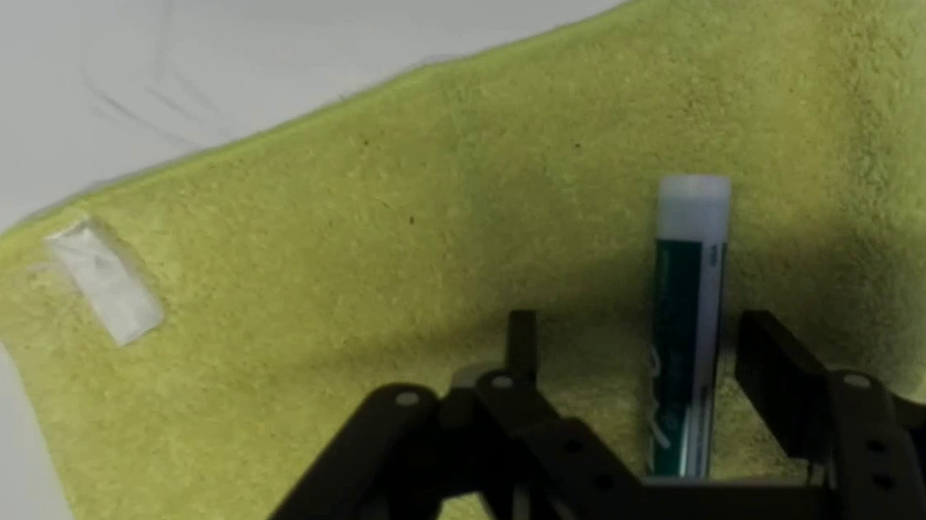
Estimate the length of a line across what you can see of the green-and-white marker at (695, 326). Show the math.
Actual span ≈ 1.8 cm
Edges: (652, 324), (721, 328)
Span in the image = √((721 - 652)² + (328 - 324)²) = 69 px
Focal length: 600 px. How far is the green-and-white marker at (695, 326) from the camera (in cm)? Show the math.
Distance from the camera = focal length × actual span / span in the image = 600 × 1.8 / 69 = 15.7 cm
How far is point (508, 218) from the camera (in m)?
0.17
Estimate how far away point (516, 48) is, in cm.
16.5
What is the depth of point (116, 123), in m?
0.18
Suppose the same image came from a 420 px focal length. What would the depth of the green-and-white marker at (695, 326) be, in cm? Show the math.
Distance from the camera = focal length × actual span / span in the image = 420 × 1.8 / 69 = 11.0 cm
